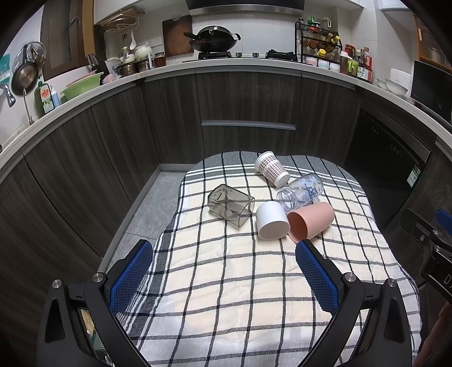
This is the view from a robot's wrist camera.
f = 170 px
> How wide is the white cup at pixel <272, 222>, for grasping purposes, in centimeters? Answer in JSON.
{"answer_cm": 6.3}
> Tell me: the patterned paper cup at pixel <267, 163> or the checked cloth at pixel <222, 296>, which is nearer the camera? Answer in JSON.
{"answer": "checked cloth"}
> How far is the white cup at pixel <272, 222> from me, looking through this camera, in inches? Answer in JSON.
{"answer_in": 12.8}
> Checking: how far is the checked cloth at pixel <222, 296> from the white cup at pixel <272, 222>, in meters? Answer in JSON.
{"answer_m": 0.170}
